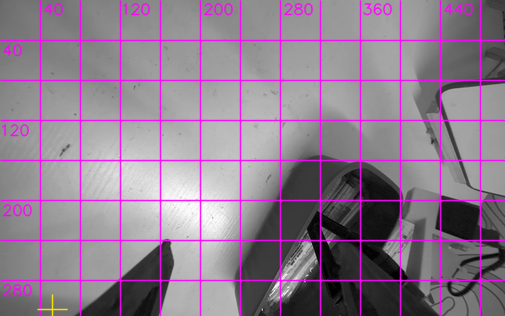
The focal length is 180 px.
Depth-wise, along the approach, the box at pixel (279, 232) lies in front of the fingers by 77 millimeters.
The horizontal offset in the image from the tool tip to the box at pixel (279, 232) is 29 millimeters to the right.
